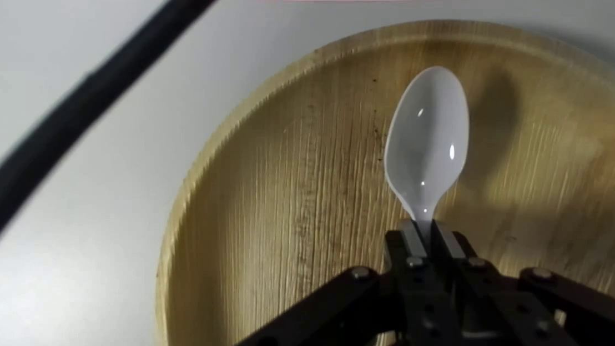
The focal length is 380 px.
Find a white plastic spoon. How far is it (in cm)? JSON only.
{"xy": [429, 133], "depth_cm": 16.8}
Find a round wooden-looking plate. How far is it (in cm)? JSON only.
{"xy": [265, 195], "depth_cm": 19.6}
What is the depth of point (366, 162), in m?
0.191
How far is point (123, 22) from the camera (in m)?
0.209
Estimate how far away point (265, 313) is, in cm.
19.7
